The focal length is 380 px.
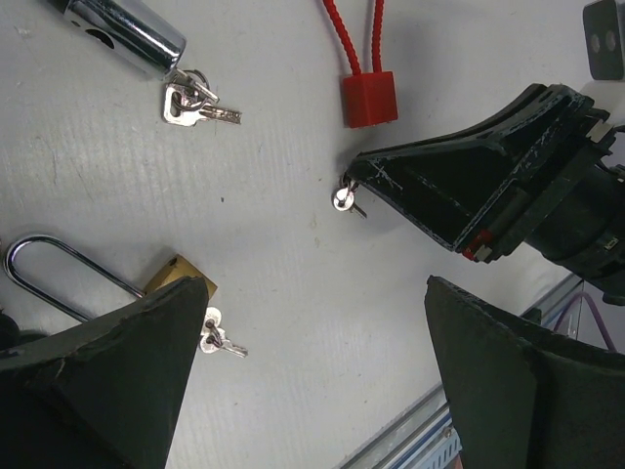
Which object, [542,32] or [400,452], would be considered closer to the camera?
[400,452]

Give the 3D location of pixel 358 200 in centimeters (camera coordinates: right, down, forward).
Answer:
(3.2, -2.6, 26.7)

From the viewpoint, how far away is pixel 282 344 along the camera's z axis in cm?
24.6

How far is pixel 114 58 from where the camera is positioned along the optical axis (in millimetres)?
159

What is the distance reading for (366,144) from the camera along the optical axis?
0.861 ft

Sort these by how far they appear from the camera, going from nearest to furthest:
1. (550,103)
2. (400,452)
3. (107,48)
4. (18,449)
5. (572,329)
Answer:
(18,449) → (107,48) → (550,103) → (400,452) → (572,329)

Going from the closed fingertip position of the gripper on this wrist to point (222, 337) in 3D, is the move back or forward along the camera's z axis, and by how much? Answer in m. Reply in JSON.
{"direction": "forward", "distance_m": 0.066}

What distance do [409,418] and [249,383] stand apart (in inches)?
7.98

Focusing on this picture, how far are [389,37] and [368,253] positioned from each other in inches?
5.91

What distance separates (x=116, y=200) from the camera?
0.169 metres

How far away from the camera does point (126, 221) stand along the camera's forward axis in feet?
0.568

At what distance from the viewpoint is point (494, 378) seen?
9.0 cm

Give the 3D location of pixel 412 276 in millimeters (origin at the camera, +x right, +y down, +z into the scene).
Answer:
(85, 32, 325)

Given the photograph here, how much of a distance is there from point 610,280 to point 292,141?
0.199 metres

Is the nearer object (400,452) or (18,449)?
(18,449)

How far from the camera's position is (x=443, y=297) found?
0.126 metres

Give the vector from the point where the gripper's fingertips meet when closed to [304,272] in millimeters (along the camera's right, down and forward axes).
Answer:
(-6, 4, 98)

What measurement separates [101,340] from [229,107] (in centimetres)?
14.3

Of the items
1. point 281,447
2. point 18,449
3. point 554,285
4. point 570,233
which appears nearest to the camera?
point 18,449

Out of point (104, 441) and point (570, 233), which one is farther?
point (570, 233)

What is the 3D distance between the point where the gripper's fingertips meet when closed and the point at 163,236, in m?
0.083

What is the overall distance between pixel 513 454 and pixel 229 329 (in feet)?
0.539

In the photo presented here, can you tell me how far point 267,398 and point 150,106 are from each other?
18.4 cm

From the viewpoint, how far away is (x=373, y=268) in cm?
29.0

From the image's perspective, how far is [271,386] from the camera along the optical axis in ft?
0.808

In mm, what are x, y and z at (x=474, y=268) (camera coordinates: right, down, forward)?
(166, 31, 393)

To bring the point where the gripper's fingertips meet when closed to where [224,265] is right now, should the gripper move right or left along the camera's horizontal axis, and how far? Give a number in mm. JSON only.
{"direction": "left", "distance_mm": 49}
